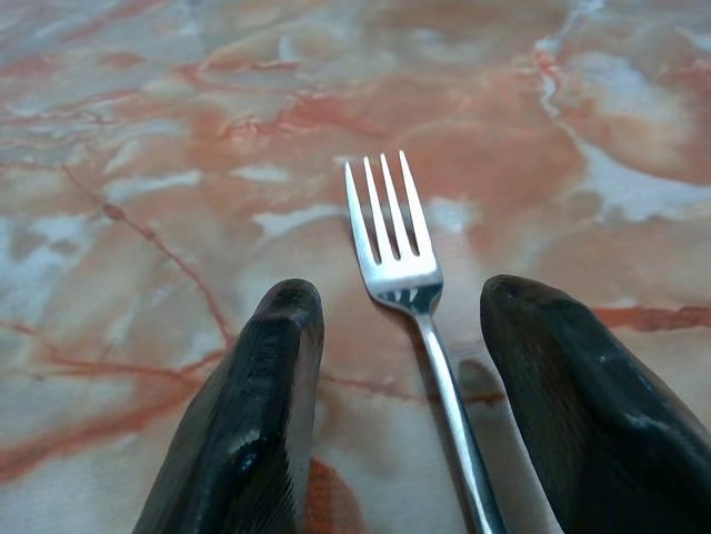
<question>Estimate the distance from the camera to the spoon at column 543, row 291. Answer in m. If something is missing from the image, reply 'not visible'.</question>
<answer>not visible</answer>
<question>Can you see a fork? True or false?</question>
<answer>true</answer>
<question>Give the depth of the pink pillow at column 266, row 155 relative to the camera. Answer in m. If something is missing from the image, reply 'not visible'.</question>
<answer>not visible</answer>
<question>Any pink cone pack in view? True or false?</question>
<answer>false</answer>
